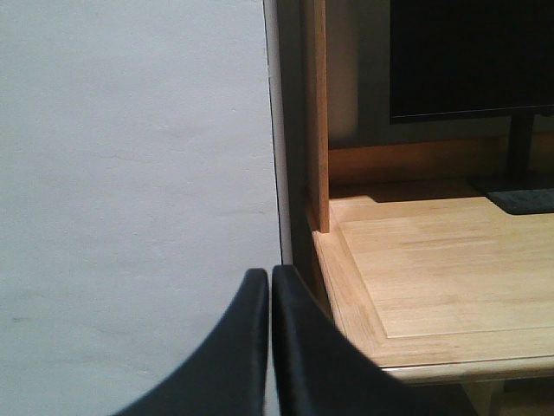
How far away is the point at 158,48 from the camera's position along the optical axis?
618 mm

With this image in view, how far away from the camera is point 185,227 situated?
2.329ft

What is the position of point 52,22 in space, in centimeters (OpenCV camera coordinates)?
(-30.0, -23.4, 60.3)

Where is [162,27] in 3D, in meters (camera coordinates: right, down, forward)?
(-0.149, -0.229, 0.608)

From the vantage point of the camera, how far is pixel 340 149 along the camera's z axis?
870 millimetres

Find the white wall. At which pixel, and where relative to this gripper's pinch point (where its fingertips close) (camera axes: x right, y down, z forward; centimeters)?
(131, 173), offset (-21.6, -5.5, 56.0)

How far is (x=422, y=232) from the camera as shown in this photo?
65.8cm

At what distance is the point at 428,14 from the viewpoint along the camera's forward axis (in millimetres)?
644

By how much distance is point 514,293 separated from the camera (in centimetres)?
49.4

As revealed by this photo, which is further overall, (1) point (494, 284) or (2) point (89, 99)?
(2) point (89, 99)

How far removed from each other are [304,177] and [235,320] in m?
0.791

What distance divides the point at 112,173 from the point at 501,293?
1.846 ft

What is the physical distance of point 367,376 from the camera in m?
0.069

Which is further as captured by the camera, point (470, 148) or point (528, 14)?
point (470, 148)

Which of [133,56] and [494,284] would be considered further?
[133,56]

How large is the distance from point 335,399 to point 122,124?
649 mm

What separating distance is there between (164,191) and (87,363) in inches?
14.55

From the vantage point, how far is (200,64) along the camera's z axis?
0.625 meters
